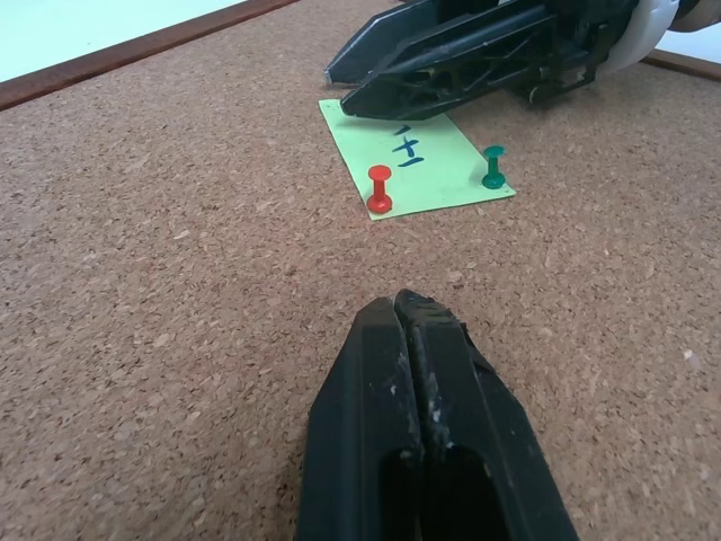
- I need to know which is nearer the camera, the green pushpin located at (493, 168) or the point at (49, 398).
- the point at (49, 398)
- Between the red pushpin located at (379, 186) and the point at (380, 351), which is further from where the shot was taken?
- the red pushpin located at (379, 186)
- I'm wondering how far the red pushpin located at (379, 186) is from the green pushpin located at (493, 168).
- 1.7 in
